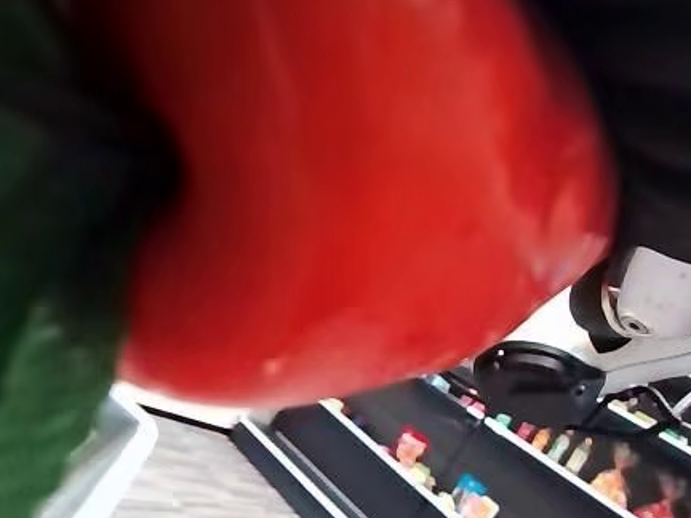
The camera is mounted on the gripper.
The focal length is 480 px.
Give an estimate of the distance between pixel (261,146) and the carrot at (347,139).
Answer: 1.3 centimeters
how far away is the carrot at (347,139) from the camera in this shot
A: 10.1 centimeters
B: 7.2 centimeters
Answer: B: 7.2 centimeters
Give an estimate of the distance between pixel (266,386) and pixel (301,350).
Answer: 1.1 centimeters
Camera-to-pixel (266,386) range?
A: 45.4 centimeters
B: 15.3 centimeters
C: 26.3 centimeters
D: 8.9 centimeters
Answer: D: 8.9 centimeters
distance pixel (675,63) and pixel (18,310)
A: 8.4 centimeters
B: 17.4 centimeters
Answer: A: 8.4 centimeters
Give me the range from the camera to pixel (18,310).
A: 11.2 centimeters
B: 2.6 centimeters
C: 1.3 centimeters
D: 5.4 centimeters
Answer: D: 5.4 centimeters
